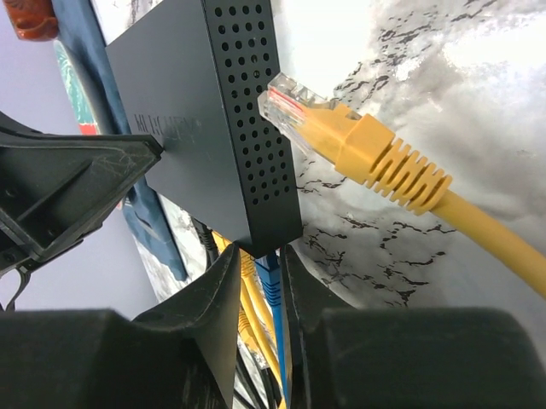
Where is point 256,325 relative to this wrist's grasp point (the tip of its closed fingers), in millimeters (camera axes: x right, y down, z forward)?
(-5, 51, 49)

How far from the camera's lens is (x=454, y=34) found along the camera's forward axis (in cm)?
7.0

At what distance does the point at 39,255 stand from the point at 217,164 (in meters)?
0.124

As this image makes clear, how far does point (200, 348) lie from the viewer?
0.068 meters

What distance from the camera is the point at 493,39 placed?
0.213 ft

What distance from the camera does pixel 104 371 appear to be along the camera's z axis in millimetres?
39

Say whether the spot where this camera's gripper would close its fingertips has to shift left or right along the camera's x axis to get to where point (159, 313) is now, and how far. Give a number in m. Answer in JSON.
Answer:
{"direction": "left", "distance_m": 0.020}

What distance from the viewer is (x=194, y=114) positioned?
135 mm

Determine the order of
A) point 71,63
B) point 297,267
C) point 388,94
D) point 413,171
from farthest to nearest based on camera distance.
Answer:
point 71,63, point 297,267, point 388,94, point 413,171

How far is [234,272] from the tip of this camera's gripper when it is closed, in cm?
3.0

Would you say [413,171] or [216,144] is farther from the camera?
[216,144]

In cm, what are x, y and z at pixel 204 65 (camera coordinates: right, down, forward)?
(-2.4, -4.8, 11.3)

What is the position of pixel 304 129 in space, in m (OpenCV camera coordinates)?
(0.006, -0.017, 0.073)

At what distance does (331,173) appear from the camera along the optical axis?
11.8 centimetres

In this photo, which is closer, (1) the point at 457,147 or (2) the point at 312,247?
(1) the point at 457,147

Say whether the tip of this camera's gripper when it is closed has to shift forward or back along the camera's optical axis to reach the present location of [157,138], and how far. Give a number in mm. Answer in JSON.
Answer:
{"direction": "forward", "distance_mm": 41}

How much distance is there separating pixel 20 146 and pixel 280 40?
0.150 meters

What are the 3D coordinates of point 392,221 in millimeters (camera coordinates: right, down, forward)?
(36, 5, 103)

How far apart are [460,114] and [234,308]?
0.093m

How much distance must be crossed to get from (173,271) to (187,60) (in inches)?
12.01

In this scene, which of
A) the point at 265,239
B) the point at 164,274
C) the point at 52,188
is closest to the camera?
the point at 265,239

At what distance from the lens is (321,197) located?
0.418 feet

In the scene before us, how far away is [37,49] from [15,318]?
29.65 inches

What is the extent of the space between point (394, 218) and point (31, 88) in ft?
2.378

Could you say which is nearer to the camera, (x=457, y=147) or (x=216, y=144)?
(x=457, y=147)

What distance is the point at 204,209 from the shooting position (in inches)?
6.49

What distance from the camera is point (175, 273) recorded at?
0.385 metres
